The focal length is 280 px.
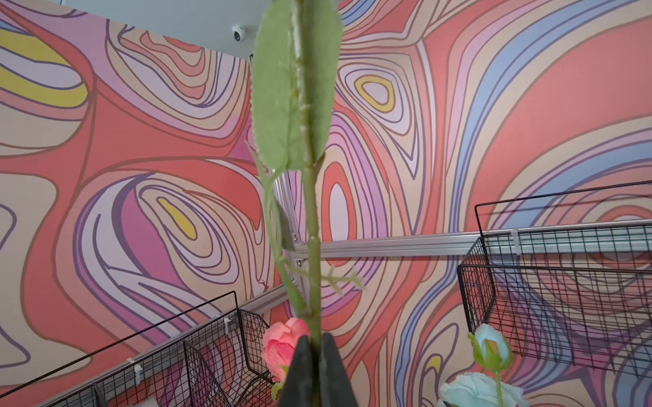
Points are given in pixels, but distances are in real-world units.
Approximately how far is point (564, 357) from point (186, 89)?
0.797m

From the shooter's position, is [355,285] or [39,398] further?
[355,285]

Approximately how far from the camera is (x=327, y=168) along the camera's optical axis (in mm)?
653

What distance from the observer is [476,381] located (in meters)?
0.246

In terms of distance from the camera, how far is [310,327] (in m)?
0.096

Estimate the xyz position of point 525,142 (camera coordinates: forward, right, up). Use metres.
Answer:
(0.428, 0.299, 0.088)

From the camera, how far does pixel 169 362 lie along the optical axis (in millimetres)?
457

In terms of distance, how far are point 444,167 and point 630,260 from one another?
0.252 meters

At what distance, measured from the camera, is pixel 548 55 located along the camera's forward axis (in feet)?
1.314

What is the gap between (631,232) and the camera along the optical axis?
342 mm

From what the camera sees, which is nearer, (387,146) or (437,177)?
(437,177)

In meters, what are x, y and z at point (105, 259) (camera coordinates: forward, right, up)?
(0.429, -0.357, -0.084)

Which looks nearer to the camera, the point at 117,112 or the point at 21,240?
the point at 21,240

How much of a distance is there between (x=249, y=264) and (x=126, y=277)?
24.2 cm

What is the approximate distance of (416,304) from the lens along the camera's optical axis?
0.564 m

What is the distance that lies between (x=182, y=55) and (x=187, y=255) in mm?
400

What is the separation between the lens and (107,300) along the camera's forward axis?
42.4 cm

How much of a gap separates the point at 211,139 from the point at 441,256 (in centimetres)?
52.7

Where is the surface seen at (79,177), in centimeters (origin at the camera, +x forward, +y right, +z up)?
(41.6, -39.4, 3.9)

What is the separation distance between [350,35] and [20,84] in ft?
1.875

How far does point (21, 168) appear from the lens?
366 mm

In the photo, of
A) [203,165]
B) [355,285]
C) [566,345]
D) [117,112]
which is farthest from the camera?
[355,285]

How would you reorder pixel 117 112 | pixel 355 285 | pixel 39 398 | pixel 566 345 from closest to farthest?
pixel 39 398, pixel 566 345, pixel 117 112, pixel 355 285
